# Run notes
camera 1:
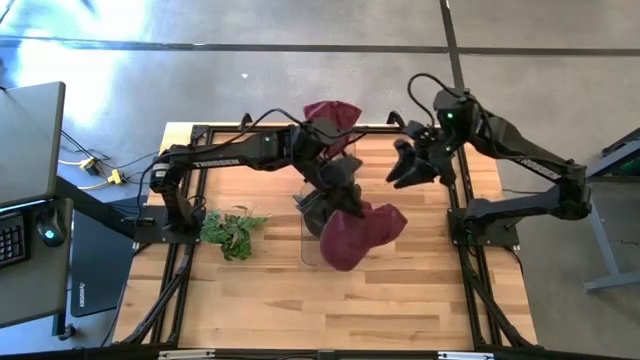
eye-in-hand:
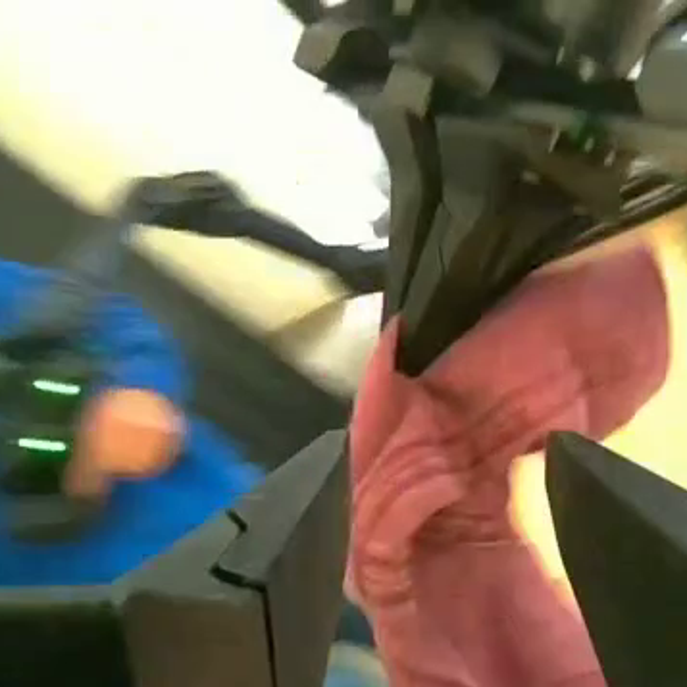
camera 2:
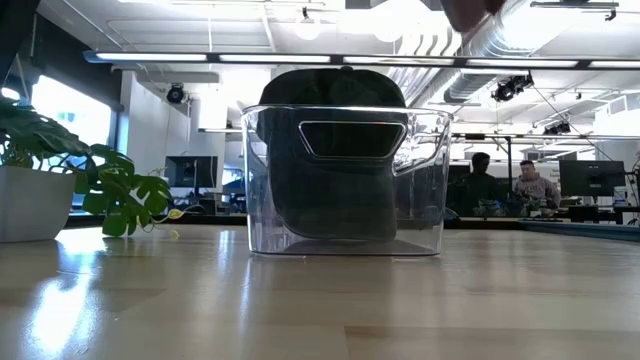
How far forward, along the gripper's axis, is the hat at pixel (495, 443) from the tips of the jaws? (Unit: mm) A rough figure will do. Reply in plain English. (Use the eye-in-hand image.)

Roughly 66 millimetres ahead of the tips.

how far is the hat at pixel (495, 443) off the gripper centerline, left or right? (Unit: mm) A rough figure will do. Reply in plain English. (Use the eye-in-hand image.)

Around 17 millimetres to the right.

